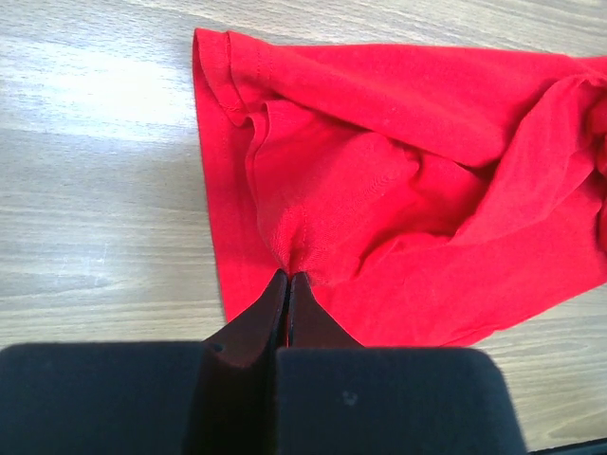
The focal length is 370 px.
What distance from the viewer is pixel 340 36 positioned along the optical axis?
0.219m

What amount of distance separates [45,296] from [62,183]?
63mm

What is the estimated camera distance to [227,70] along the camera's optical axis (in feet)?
0.628

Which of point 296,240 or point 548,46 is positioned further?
point 548,46

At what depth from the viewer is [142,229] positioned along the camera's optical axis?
0.210 meters

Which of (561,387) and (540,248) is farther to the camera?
(561,387)

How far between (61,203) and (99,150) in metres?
0.035

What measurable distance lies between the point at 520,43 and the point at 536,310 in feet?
0.690

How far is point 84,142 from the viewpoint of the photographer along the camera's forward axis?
0.191 meters

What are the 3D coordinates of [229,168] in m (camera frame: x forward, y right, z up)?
(0.215, -0.044, 0.037)

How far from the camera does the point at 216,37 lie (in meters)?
0.186

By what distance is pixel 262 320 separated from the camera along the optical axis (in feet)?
0.304

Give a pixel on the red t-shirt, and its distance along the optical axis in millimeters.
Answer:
(398, 171), 230 millimeters

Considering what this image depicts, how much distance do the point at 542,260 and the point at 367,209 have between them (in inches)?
6.87

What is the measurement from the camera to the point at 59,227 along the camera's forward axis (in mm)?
197

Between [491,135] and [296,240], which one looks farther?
[491,135]

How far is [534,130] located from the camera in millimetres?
244

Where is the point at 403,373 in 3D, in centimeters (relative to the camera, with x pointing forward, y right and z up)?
(3.1, 0.8, -1.2)
